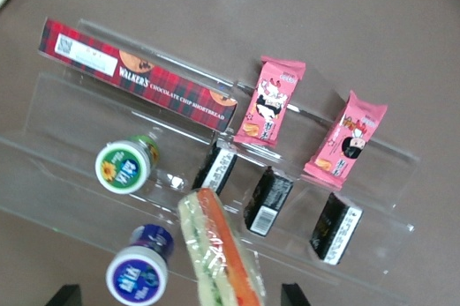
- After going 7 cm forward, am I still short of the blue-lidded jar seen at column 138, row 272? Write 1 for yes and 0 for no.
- 1
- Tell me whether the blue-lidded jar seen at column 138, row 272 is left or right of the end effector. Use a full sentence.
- Aligning the TCP with the blue-lidded jar seen at column 138, row 272 requires a shift to the left.
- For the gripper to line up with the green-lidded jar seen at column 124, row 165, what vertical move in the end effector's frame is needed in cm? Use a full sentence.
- The gripper's vertical error to the green-lidded jar seen at column 124, row 165, expressed in its own frame, is 3.3 cm up.
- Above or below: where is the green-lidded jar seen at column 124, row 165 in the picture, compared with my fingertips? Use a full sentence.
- The green-lidded jar seen at column 124, row 165 appears above the fingertips in the picture.
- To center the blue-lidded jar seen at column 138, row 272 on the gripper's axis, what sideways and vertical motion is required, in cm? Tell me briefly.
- Move the gripper 5.3 cm left and 5.9 cm down.
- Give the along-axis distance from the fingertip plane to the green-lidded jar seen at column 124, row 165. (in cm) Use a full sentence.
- The forward offset of the green-lidded jar seen at column 124, row 165 from the gripper's fingertips along the gripper's pointing direction is 20.3 cm.
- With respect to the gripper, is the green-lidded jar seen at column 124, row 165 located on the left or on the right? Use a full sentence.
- Horizontally, the green-lidded jar seen at column 124, row 165 is offset from the gripper to the left.
